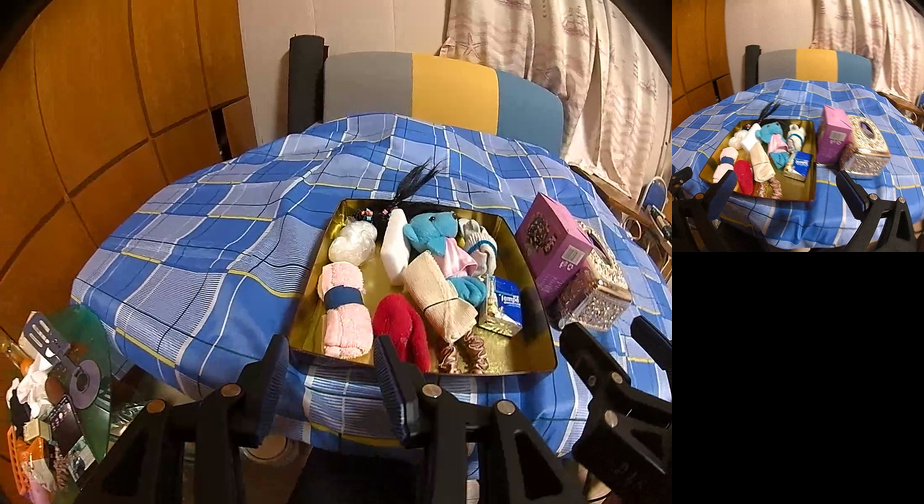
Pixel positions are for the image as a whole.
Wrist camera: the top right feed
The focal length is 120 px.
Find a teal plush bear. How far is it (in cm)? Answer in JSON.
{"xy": [770, 131], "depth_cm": 34.2}
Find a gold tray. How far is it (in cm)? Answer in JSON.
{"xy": [813, 154], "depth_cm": 28.7}
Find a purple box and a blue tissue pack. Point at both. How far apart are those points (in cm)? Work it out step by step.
Purple box: pixel (831, 139), depth: about 25.1 cm
Blue tissue pack: pixel (799, 164), depth: about 27.9 cm
Gap in the image plane: about 9.2 cm
Depth gap = 27.9 - 25.1 = 2.8 cm
Total distance = sqrt(gap in the image plane^2 + depth gap^2) = sqrt(9.2^2 + 2.8^2) = 9.6 cm
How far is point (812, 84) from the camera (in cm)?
82.3
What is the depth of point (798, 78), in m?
0.998
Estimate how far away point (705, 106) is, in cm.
100.2
